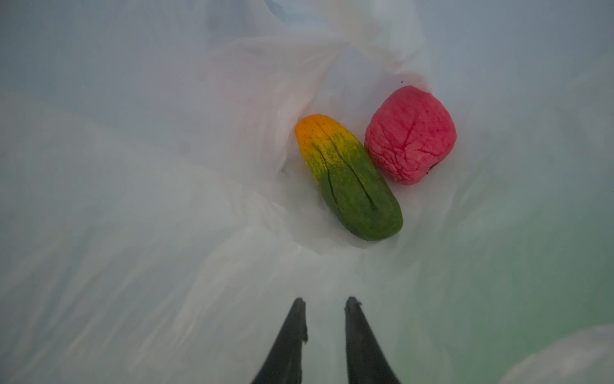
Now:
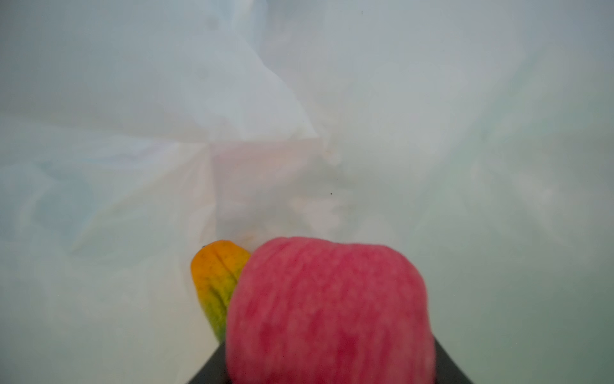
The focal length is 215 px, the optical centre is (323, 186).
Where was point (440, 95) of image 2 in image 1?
hidden
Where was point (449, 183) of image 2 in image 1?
hidden
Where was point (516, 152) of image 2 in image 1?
hidden
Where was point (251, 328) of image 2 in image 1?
moved
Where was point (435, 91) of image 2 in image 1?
hidden
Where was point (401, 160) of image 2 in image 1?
hidden
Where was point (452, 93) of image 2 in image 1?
hidden
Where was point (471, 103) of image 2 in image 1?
hidden
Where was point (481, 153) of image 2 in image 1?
hidden
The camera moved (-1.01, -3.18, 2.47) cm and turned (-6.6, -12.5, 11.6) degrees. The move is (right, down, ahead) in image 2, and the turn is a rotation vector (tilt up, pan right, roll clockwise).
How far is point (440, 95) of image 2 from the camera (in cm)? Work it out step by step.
Match in image 1: hidden, so can't triangulate
Depth ≈ 19.0 cm
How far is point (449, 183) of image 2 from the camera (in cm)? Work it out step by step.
Match in image 1: hidden, so can't triangulate
Depth ≈ 16.6 cm
